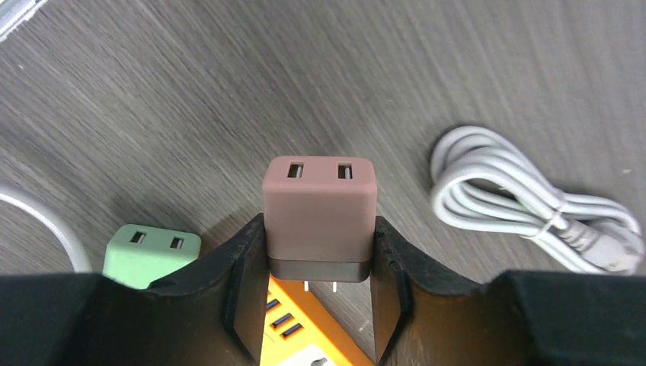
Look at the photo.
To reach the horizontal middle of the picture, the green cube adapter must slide right.
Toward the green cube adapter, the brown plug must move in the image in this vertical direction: down.
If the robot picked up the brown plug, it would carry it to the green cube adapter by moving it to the left in the frame.
